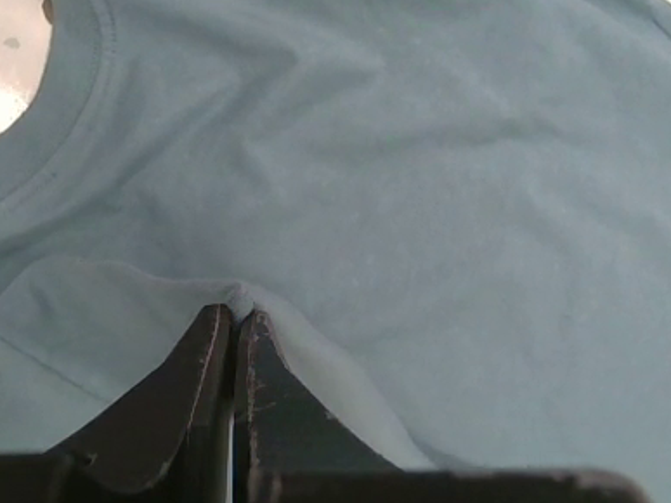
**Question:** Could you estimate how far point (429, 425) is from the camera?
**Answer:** 36.8 cm.

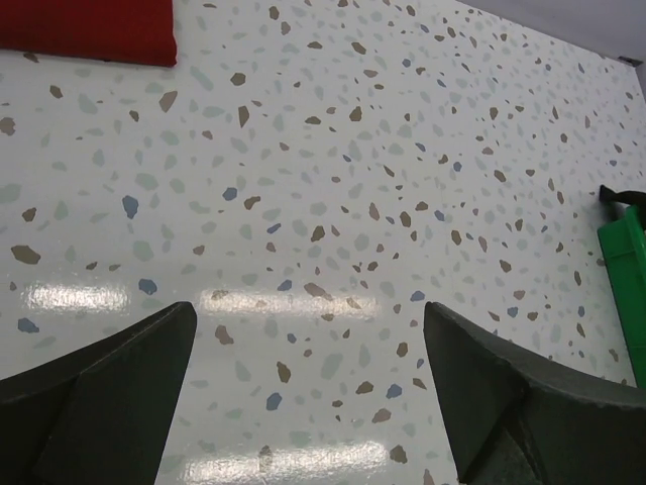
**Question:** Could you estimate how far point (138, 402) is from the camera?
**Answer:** 10.3 cm.

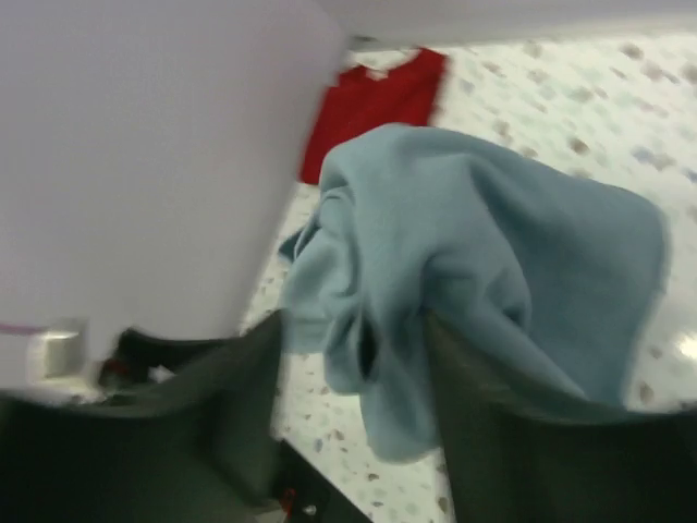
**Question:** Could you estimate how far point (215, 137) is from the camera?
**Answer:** 74.7 cm.

